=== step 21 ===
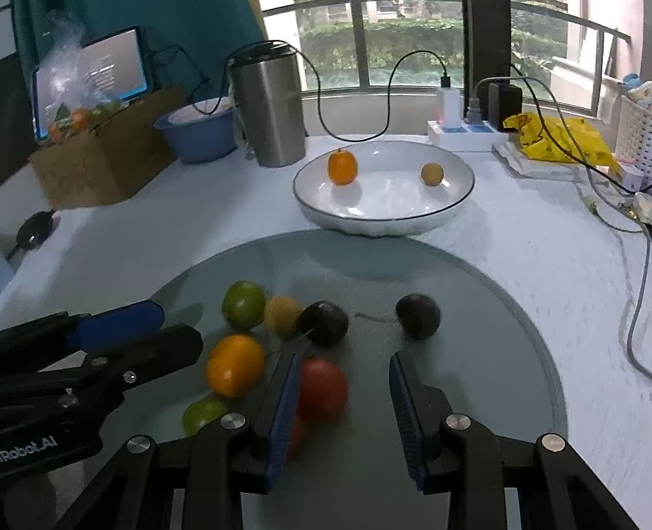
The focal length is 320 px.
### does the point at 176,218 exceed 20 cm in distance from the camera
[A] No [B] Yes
[B]

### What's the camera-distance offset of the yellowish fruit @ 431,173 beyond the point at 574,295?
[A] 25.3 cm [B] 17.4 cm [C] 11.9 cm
[C]

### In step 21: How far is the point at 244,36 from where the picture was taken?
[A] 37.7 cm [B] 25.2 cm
[A]

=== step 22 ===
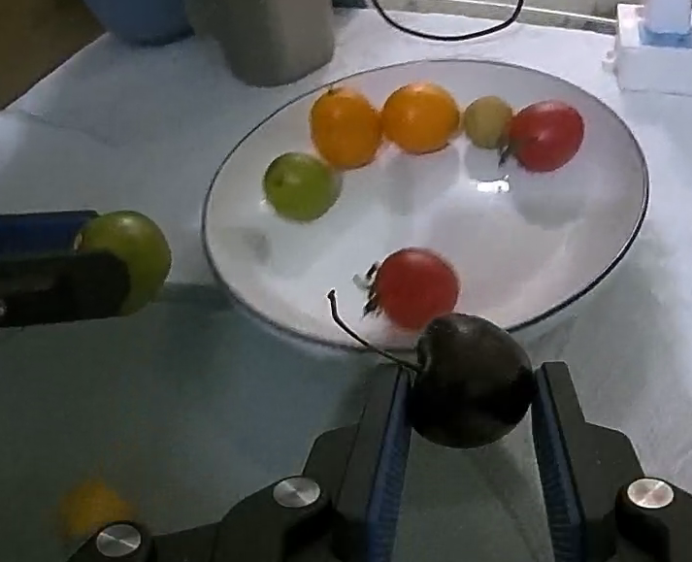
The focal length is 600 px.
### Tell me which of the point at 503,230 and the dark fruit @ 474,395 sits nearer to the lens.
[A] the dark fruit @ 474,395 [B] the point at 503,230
[A]

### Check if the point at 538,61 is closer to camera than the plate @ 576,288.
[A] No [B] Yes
[A]

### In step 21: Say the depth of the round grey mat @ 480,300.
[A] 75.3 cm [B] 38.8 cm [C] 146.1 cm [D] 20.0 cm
[D]

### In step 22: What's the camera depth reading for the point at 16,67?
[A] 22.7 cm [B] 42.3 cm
[B]

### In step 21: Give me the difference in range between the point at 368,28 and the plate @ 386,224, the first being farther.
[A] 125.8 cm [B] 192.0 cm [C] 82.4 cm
[A]

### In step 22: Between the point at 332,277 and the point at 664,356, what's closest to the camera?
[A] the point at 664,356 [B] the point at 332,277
[A]

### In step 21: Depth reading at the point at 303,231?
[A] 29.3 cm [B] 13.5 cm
[A]

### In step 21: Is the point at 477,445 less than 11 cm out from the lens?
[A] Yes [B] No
[A]

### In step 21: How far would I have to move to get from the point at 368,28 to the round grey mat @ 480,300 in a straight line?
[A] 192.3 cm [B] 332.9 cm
[A]

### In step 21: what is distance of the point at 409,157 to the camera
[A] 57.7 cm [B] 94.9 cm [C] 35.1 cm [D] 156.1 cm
[C]

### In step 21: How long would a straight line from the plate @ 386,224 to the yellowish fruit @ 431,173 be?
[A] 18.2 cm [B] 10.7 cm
[B]

